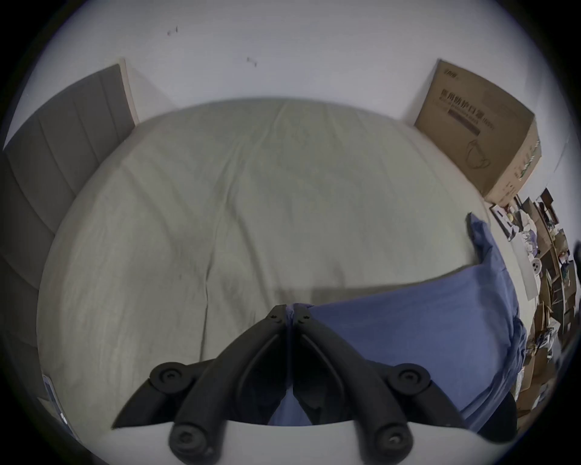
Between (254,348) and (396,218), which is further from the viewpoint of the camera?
(396,218)

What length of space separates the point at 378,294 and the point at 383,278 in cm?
2.2

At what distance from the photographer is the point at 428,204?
27.1cm

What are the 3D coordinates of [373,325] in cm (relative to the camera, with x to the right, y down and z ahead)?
(8.1, 9.0, 14.1)

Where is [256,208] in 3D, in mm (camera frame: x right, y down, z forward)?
(-44, -32, 218)

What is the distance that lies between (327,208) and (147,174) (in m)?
0.34

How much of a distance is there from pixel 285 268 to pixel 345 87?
845 millimetres

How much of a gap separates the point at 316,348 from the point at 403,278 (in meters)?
0.17

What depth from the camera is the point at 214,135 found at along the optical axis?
13.28 inches

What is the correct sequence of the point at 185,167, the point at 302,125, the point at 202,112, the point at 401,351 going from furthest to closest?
the point at 202,112
the point at 302,125
the point at 185,167
the point at 401,351

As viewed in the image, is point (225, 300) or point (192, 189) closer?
point (225, 300)

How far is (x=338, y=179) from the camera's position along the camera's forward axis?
0.884 feet

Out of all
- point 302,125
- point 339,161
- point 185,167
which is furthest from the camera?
point 302,125

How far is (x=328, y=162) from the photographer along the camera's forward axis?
0.974 ft

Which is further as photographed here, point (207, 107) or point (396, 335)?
point (207, 107)

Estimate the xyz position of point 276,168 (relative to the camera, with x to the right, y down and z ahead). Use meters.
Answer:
(-0.024, -0.107, 0.270)

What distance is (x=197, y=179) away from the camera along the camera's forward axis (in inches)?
9.58

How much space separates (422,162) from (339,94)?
0.51 m

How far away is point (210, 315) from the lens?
14.1 centimetres

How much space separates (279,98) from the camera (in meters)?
0.57

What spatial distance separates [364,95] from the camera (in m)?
0.60

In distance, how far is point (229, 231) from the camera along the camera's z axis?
195 millimetres

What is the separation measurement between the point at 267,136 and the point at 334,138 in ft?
0.52
